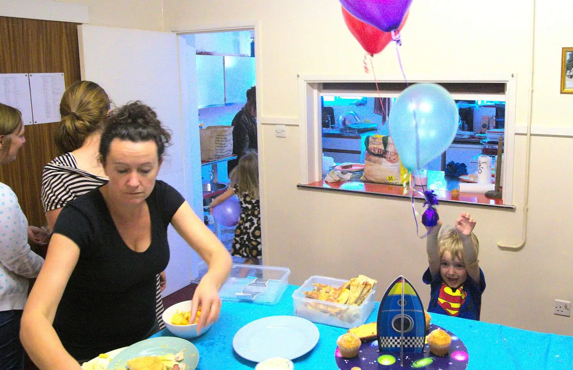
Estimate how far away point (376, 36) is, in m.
2.297
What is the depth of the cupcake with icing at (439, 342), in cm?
157.5
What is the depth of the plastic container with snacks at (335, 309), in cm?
180.4
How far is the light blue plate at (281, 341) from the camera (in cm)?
170.7
